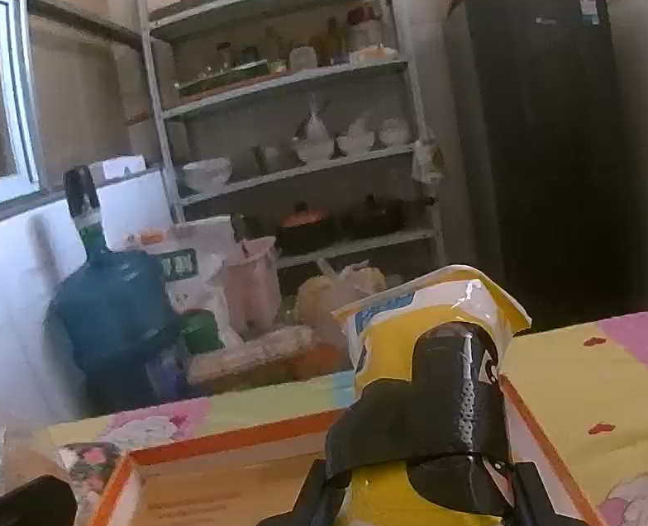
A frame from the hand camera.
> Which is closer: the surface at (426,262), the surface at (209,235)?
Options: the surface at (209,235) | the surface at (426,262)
the surface at (209,235)
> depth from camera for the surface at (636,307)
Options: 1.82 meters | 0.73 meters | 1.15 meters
1.82 meters
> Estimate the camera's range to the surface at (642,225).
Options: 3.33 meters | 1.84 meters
1.84 meters
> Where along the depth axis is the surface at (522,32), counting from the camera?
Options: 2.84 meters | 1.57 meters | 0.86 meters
1.57 meters
